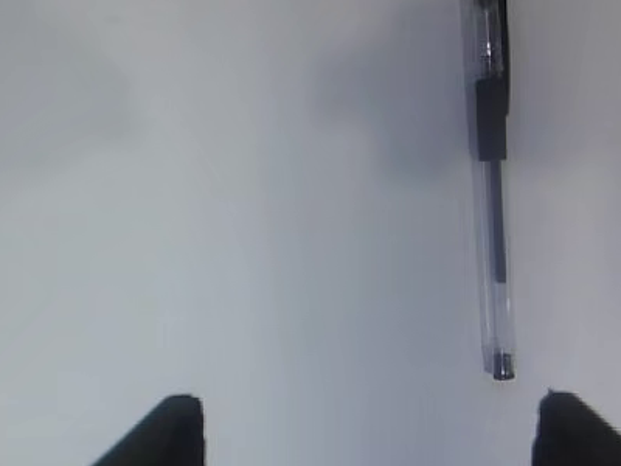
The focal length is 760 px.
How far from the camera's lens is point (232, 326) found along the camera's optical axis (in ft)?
0.913

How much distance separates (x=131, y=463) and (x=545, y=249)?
8.82 inches

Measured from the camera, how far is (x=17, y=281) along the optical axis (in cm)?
27.0

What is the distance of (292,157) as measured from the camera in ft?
0.906

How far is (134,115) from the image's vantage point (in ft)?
0.885

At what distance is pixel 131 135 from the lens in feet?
0.886

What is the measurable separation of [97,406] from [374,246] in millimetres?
114

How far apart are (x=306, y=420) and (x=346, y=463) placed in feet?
0.076

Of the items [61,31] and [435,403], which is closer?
[61,31]

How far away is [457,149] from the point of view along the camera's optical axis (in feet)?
0.926

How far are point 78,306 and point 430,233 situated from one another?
0.423 feet

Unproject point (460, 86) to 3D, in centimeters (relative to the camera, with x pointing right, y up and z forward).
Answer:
(5.5, 5.4, 28.1)

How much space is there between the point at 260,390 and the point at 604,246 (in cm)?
14.3

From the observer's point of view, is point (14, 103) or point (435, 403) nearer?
point (14, 103)

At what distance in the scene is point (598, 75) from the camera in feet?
0.939

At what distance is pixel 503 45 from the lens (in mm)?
276

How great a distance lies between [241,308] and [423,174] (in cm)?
8.3

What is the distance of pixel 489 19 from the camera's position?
0.904ft

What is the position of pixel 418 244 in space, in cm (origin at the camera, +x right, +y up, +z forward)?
(4.0, -0.4, 28.3)

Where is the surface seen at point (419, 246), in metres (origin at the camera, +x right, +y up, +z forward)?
(0.041, -0.005, 0.283)
